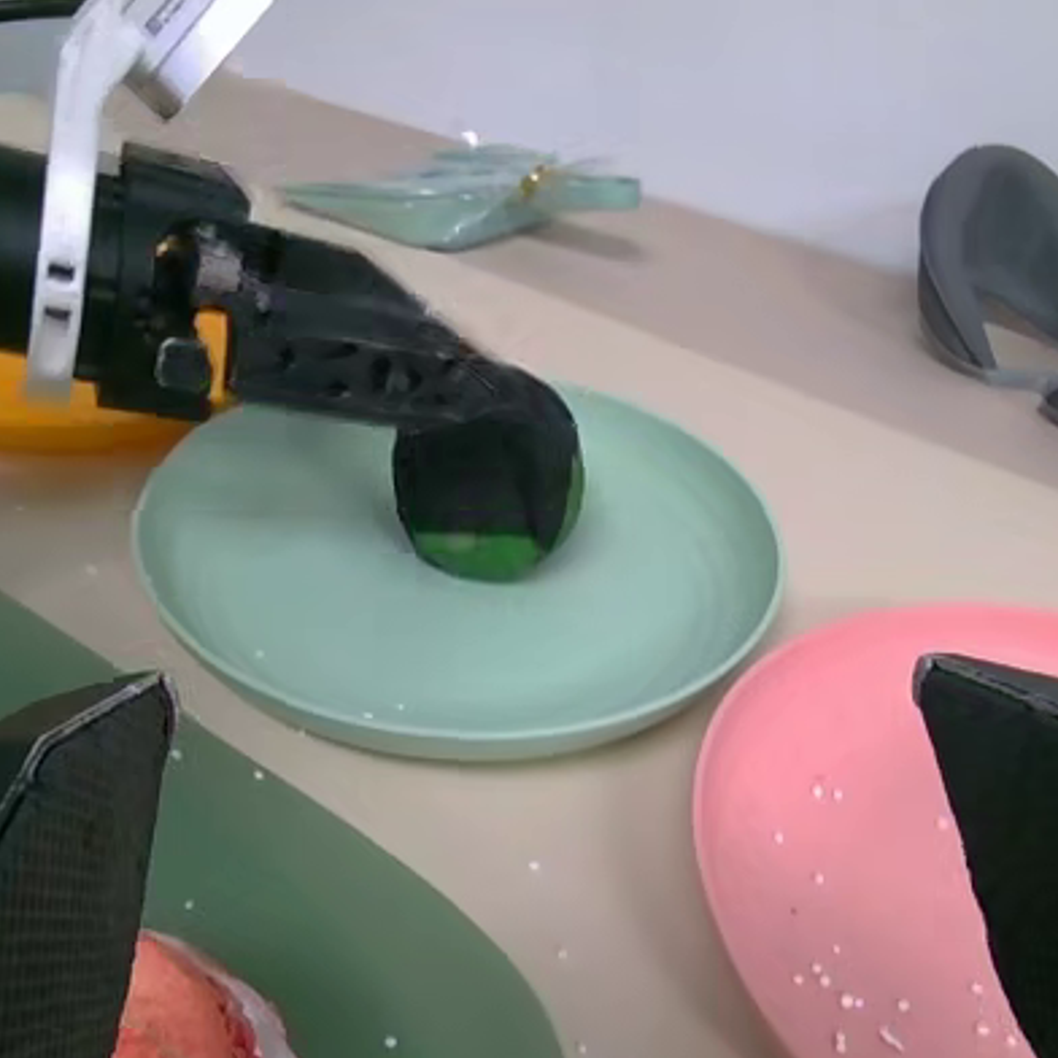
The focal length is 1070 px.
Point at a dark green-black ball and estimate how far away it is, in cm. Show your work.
Pixel: (487, 489)
Edge pixels: (404, 527), (582, 464)
Size in the image = √((582 − 404)² + (527 − 464)²) = 189 px
Real size ≈ 5.6 cm
Distance = focal length × real size / size in the image = 1070 × 5.6 / 189 = 31.7 cm
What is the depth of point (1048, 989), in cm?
8.0
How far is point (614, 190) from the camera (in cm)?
58.5
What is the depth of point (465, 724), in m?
0.273
